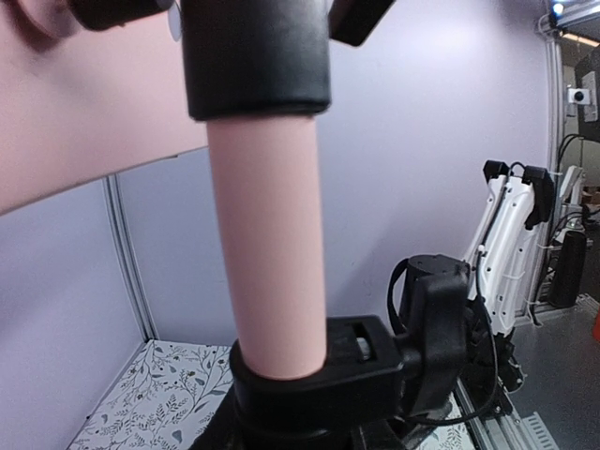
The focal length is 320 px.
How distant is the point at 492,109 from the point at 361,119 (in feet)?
0.972

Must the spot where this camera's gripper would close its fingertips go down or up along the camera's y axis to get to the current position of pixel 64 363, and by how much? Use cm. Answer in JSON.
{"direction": "down", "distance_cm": 21.8}

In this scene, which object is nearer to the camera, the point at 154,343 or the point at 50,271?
the point at 50,271

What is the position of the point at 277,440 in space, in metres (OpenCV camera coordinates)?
(-0.004, 0.046, 0.056)

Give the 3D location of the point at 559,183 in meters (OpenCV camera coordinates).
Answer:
(0.617, -0.088, 0.574)

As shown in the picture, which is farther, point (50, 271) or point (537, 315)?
point (537, 315)

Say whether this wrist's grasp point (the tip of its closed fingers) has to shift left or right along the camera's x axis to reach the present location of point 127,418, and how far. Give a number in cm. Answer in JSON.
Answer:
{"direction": "left", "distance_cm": 32.8}

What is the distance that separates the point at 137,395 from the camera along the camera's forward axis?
0.542 meters

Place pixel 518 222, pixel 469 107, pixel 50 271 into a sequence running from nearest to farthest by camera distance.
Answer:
1. pixel 518 222
2. pixel 50 271
3. pixel 469 107

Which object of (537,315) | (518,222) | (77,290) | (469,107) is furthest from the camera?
(537,315)

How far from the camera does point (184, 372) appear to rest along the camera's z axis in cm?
62.3

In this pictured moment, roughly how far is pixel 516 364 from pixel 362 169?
1.776ft

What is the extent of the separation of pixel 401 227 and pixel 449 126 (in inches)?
9.37

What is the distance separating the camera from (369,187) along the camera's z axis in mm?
637

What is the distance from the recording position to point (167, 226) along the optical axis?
69.1 cm

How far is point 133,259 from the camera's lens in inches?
28.13

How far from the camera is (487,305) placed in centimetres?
30.5

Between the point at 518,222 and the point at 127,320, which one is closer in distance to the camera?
the point at 518,222

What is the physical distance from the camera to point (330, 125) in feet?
2.004

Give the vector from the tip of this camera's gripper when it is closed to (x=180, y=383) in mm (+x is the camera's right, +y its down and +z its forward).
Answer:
(-247, 294, 493)

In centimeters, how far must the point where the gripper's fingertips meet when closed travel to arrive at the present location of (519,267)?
46.2

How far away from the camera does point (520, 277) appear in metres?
0.408

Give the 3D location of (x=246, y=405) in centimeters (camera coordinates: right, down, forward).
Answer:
(-1.0, 3.8, 5.8)

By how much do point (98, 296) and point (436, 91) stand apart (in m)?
0.839

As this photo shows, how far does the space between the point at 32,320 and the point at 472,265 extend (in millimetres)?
674

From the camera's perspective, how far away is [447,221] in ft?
2.109

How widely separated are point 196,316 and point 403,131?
25.35 inches
